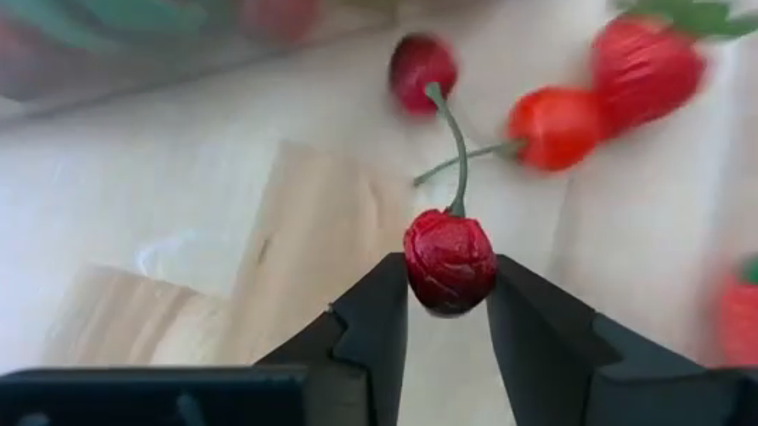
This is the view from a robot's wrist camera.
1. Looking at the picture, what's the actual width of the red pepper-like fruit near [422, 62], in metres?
0.020
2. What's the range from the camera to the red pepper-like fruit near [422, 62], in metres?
0.127
